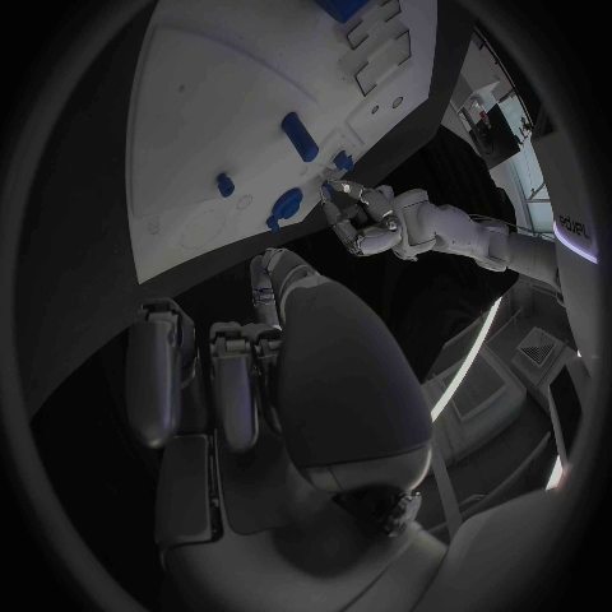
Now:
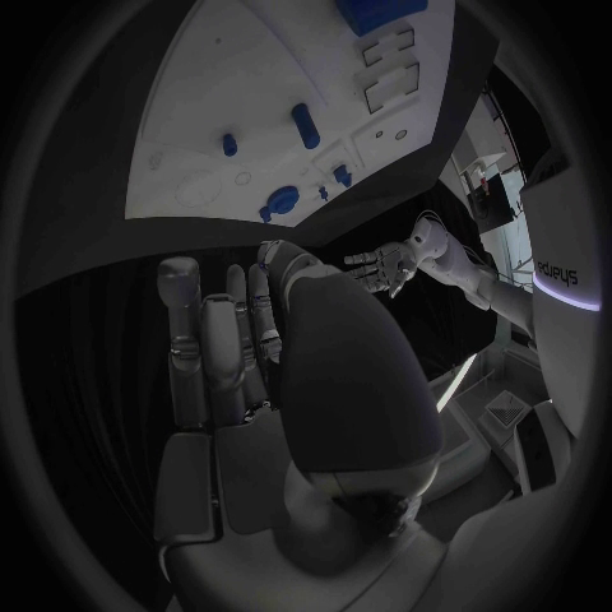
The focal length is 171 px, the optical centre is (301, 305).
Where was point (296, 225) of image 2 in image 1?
[303, 219]
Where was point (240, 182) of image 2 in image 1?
[242, 206]
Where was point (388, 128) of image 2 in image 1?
[383, 100]
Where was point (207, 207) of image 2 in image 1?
[215, 240]
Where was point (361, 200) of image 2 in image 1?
[365, 173]
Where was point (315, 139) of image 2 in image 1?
[313, 152]
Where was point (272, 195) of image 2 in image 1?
[276, 204]
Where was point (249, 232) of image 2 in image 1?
[260, 242]
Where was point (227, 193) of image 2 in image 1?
[232, 220]
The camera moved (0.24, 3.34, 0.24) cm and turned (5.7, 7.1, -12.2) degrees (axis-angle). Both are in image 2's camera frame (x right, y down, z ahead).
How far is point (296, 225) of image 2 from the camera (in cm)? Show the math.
Match in image 1: (303, 219)
Lens distortion: too large to triangulate
Depth ≈ 46.2 cm
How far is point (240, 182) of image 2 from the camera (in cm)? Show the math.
Match in image 1: (242, 206)
Lens distortion: too large to triangulate
Depth ≈ 20.6 cm
